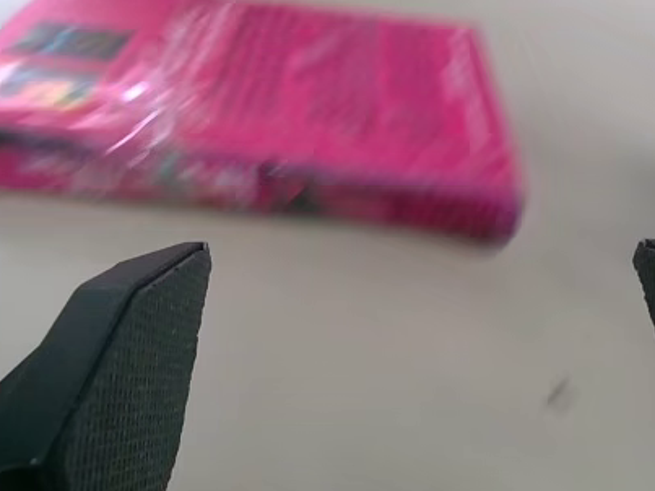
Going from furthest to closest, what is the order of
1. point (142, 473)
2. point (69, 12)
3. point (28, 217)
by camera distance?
point (69, 12), point (28, 217), point (142, 473)

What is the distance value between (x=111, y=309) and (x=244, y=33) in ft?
0.831

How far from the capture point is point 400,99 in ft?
0.892

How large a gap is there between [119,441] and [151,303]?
0.056 ft

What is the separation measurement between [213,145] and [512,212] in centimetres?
11.2

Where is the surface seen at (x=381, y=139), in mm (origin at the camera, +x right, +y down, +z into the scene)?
(21, -41, 244)

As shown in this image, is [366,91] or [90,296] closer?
[90,296]

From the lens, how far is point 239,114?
244 mm

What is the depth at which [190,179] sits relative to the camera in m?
0.234

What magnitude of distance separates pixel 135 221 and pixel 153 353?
6.29 inches

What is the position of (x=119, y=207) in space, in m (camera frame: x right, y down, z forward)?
(-0.075, -0.014, 0.237)

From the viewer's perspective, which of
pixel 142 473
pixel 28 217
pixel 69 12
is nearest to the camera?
pixel 142 473

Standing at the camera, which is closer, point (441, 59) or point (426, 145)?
point (426, 145)

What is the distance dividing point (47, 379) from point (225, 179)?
173 mm

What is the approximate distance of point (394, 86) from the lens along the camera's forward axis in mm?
280

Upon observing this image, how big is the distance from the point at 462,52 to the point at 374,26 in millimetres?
48

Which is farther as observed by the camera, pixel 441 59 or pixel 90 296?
pixel 441 59

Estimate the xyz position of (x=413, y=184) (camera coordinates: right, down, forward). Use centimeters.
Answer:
(3.1, -2.2, 23.1)

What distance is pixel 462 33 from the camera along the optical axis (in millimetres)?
338

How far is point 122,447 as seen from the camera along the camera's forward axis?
0.231 ft

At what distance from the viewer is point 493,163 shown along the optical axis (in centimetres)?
24.3

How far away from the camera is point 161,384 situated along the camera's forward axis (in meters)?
0.083

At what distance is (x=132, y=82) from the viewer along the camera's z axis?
0.829ft
